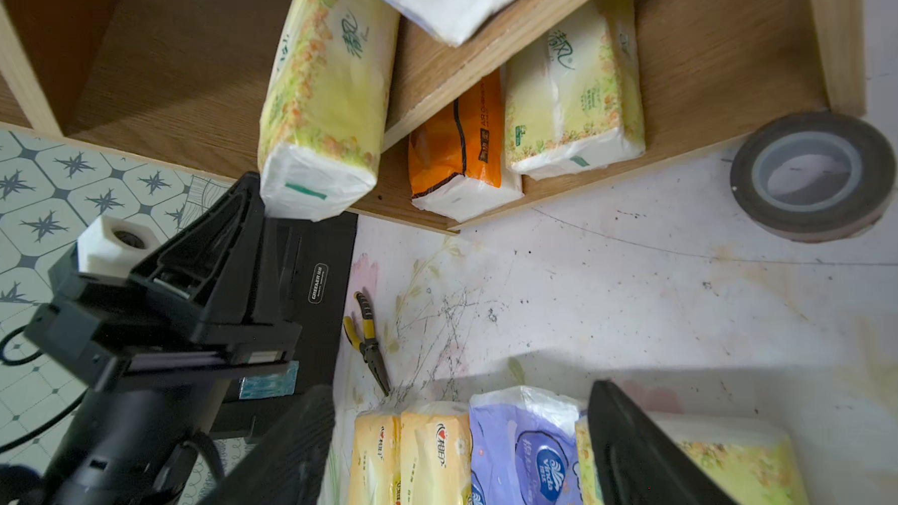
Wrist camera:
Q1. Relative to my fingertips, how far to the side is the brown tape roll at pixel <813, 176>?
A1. Right: 7.4in

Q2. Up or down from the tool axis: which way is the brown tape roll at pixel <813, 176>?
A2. Up

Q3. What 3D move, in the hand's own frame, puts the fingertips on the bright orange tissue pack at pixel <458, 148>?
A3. Left: 0.1in, up: 0.1in, forward: 8.4in

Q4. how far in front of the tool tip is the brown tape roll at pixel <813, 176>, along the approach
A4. About 4.2in

